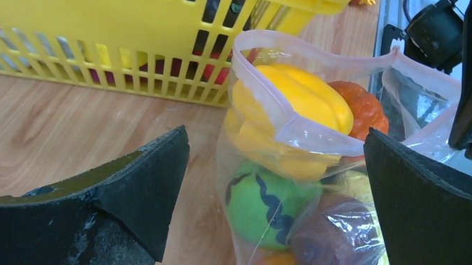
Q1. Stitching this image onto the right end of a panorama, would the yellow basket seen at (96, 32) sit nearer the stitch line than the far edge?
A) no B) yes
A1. B) yes

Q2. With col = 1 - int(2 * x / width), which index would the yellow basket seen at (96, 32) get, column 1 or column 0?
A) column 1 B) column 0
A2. A) column 1

